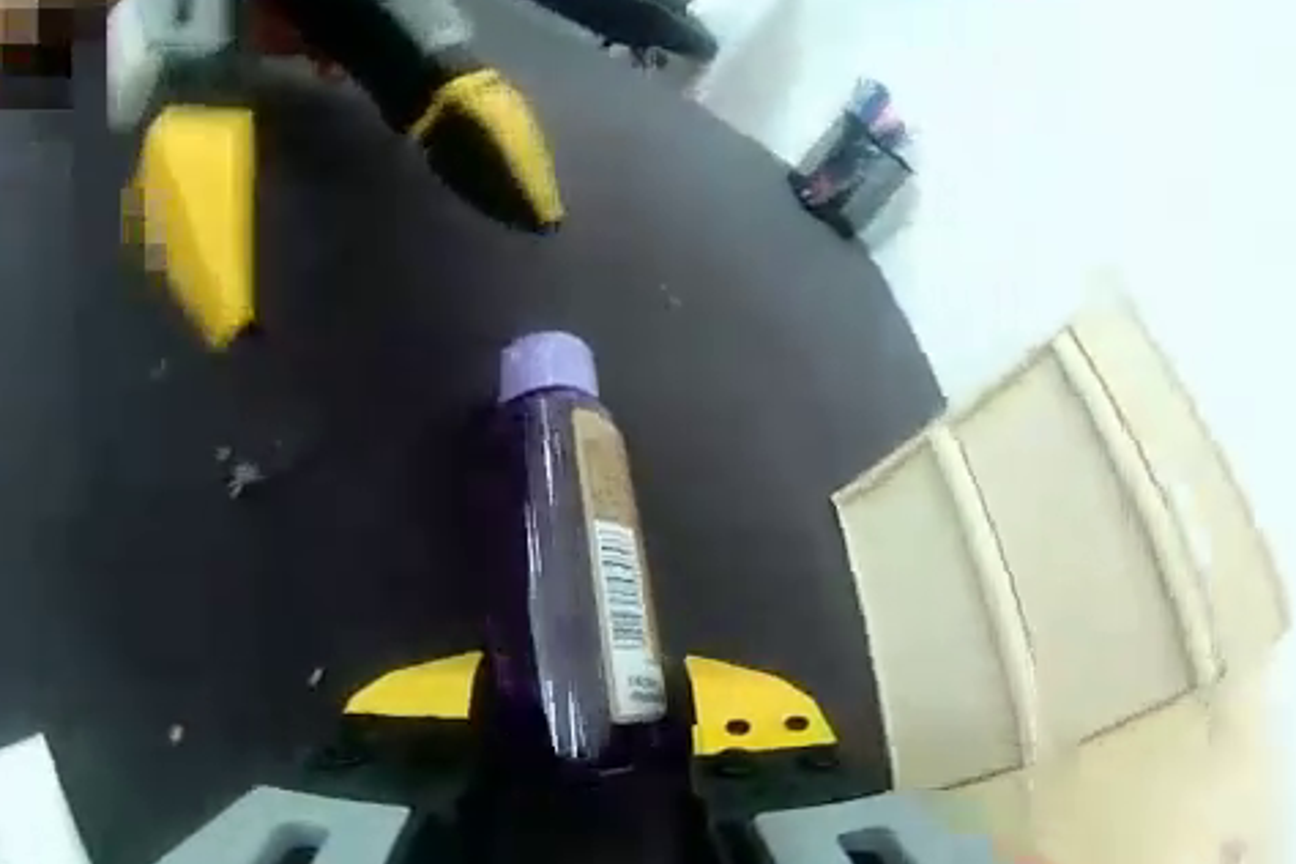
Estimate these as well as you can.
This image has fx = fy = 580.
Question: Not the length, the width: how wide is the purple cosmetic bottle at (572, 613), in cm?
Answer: The width across the purple cosmetic bottle at (572, 613) works out to 2.9 centimetres.

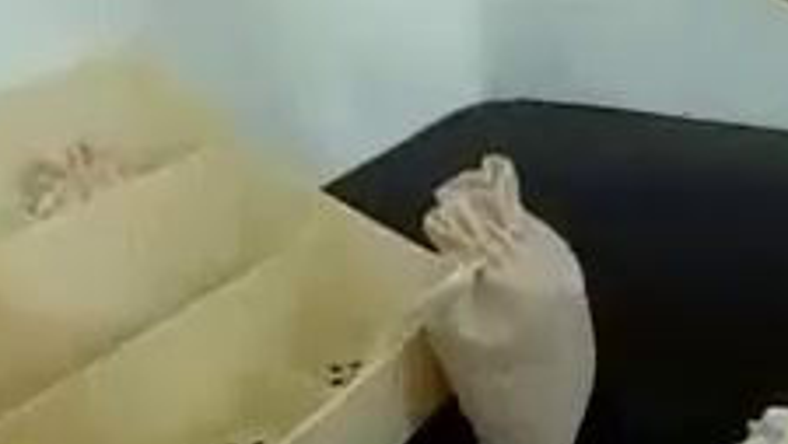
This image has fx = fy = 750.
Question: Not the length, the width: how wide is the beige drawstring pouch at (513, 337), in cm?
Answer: The width across the beige drawstring pouch at (513, 337) works out to 5.9 centimetres.

